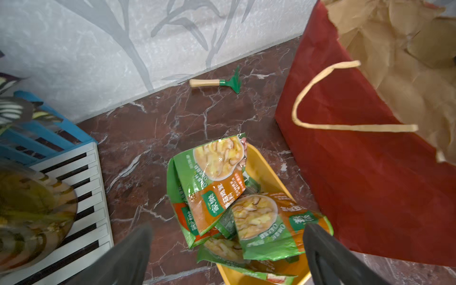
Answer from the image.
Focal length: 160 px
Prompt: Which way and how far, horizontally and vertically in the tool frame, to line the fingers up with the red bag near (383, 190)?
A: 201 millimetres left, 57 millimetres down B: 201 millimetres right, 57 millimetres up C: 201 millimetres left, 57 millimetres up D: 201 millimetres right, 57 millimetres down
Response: D

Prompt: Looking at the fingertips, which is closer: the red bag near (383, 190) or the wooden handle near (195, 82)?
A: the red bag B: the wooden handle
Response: A

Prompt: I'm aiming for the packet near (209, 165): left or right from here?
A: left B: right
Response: A

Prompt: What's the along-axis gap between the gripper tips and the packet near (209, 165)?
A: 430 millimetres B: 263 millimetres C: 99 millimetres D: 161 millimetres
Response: D

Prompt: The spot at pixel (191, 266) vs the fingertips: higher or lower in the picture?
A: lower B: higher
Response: A

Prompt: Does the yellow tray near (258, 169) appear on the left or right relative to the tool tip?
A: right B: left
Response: A

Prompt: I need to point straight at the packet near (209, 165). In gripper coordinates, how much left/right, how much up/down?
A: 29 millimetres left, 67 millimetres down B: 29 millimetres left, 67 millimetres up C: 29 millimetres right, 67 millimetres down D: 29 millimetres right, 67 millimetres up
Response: A

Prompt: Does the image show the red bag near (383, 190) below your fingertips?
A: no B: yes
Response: A

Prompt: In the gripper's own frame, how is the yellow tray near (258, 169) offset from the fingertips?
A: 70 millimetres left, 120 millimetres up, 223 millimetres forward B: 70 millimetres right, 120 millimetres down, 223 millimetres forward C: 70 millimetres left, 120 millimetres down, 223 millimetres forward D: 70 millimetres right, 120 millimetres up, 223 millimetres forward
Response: B

